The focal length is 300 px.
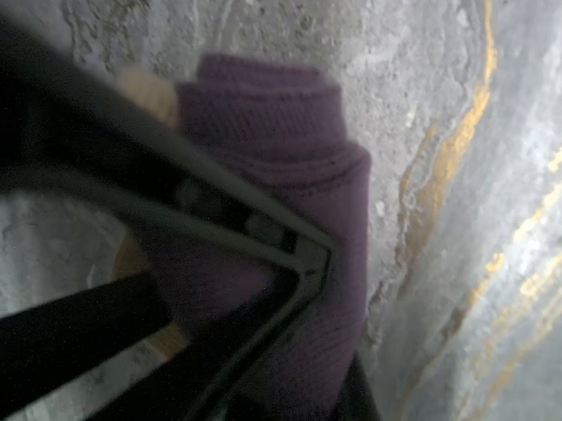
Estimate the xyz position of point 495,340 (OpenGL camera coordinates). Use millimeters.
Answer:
(61, -35, -83)

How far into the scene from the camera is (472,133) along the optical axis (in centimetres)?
7.1

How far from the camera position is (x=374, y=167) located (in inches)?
3.27

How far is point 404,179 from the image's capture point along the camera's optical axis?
0.265ft

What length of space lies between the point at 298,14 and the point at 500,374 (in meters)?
0.112

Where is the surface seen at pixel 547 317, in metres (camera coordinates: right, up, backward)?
(0.071, -0.026, -0.076)

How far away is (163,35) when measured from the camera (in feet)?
0.325

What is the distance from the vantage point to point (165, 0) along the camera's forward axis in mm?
95

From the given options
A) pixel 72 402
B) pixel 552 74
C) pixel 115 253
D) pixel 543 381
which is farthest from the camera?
pixel 72 402

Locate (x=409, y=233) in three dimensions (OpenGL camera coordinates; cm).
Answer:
(3.7, -0.6, -8.5)

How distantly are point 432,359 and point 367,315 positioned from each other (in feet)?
0.074

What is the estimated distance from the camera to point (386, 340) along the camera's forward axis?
0.097 m

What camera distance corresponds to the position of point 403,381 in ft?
0.326

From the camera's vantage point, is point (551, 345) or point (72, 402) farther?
point (72, 402)

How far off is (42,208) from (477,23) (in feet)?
0.606

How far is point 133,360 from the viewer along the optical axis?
0.155 m

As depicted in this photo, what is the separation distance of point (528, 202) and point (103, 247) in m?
0.158

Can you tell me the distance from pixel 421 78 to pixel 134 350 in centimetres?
16.1

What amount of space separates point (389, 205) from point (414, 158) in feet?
0.047

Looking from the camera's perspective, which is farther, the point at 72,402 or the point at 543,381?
the point at 72,402

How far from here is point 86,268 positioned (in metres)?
0.151

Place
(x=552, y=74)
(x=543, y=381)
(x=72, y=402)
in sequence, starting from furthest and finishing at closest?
(x=72, y=402), (x=543, y=381), (x=552, y=74)
